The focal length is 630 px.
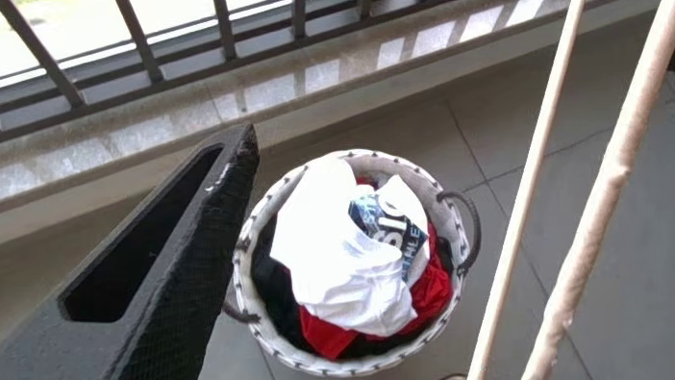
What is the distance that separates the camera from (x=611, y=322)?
133.5 cm

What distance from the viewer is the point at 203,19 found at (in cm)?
107.3

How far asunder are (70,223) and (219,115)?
15.35 inches

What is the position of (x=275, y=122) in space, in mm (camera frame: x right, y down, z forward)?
(-116, -132, 1254)

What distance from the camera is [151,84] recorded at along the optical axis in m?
1.081

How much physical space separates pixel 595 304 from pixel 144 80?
39.88 inches

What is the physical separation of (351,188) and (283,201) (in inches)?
6.03

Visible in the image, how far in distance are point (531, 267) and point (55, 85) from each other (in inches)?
38.15

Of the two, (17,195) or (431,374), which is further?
(431,374)

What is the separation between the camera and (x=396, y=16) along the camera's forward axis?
3.844 feet

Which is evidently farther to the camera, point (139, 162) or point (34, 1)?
point (139, 162)

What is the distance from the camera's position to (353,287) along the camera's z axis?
0.920 metres

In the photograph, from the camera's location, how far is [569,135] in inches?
57.29

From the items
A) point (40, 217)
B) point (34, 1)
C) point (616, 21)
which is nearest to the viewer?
point (34, 1)

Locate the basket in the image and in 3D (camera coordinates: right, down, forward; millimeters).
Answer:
(435, 186), at (165, -7, 1050)

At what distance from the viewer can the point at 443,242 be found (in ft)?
3.510

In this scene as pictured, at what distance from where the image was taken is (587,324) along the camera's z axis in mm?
1327

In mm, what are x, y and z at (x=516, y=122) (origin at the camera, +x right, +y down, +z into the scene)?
(426, -161, 1456)
